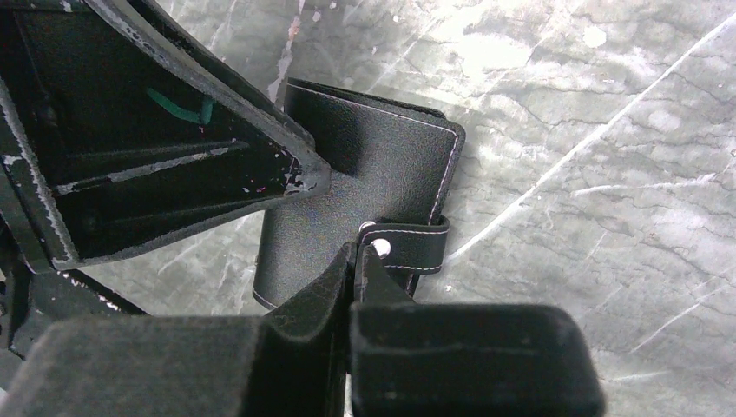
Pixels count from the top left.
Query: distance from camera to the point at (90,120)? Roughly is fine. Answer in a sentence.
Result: The range from the camera to the point at (90,120) is 10 centimetres.
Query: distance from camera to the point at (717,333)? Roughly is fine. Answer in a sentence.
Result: The range from the camera to the point at (717,333) is 15 centimetres.
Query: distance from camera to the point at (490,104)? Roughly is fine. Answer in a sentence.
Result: The range from the camera to the point at (490,104) is 15 centimetres.
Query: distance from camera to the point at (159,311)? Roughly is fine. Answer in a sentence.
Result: The range from the camera to the point at (159,311) is 23 centimetres.
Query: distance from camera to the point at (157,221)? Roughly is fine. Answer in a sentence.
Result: The range from the camera to the point at (157,221) is 11 centimetres.
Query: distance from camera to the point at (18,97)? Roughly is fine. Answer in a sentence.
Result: The range from the camera to the point at (18,97) is 8 centimetres.
